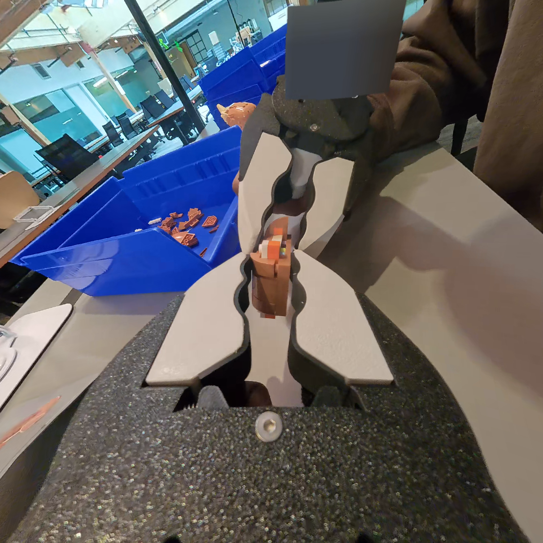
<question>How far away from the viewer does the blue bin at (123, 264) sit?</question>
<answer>0.245 m</answer>
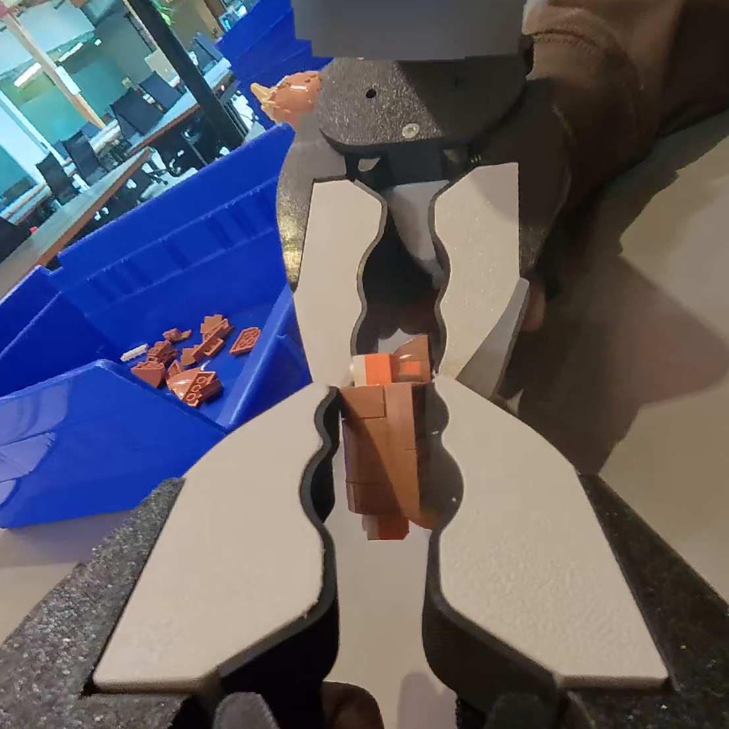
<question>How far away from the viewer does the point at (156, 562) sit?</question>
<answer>0.076 m</answer>
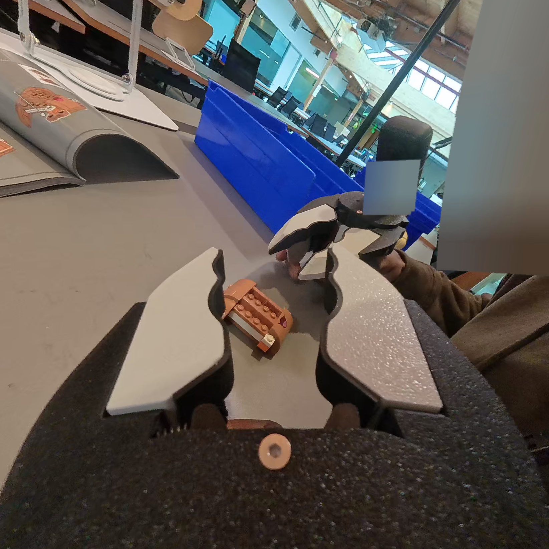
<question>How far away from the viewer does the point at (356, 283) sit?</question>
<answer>0.099 m</answer>
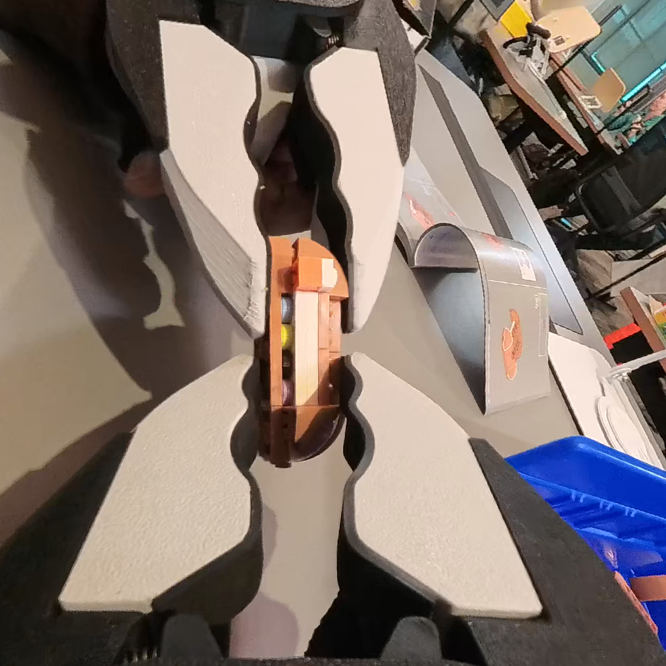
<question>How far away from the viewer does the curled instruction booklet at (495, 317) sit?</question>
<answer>0.339 m</answer>
